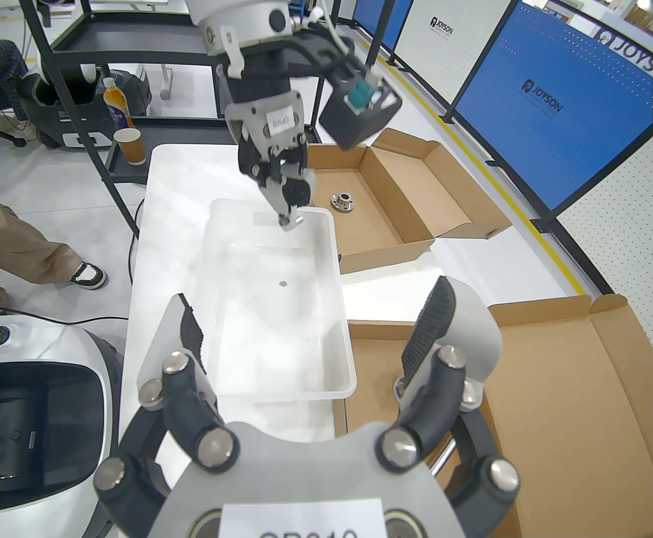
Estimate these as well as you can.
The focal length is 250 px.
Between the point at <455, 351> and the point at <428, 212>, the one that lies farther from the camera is the point at <428, 212>.
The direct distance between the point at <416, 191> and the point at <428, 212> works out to 6.6 centimetres.
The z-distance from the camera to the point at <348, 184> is 60.4 centimetres.
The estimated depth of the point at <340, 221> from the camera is 53.2 centimetres.
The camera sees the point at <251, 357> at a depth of 35.5 centimetres.
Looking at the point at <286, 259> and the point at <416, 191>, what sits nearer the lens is the point at <286, 259>.
